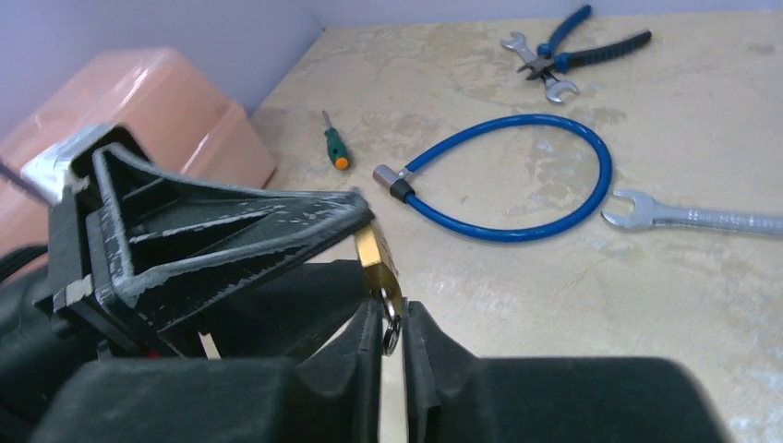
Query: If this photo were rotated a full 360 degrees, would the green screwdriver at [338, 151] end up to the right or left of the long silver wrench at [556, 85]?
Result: left
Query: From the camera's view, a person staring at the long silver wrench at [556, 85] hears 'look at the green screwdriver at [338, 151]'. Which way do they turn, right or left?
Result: left
